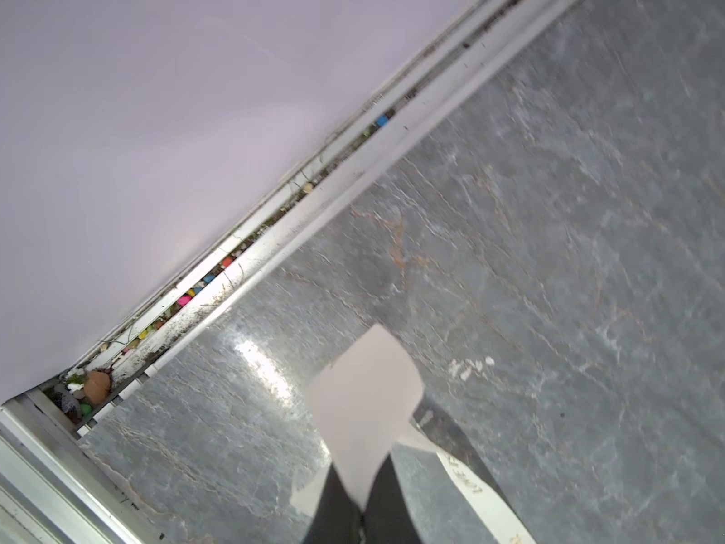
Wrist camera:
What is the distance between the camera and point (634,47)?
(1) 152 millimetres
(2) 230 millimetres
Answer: 2
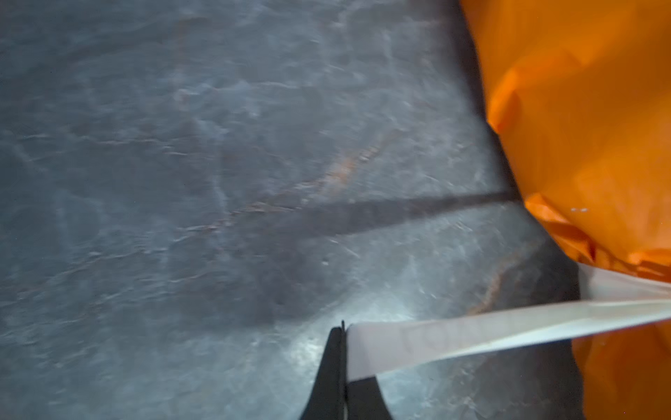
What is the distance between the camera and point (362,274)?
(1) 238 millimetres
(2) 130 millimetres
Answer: 2
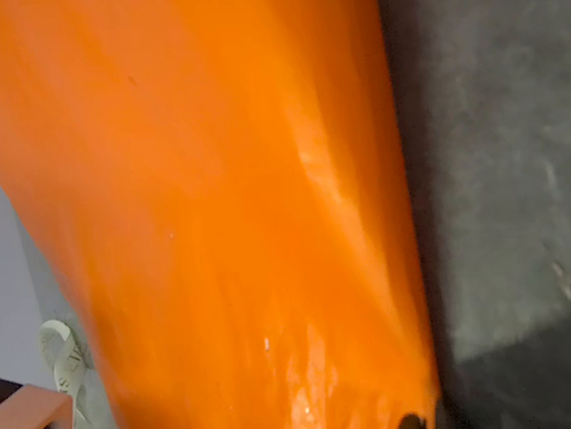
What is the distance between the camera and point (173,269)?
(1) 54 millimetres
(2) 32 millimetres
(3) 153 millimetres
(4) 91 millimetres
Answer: 3
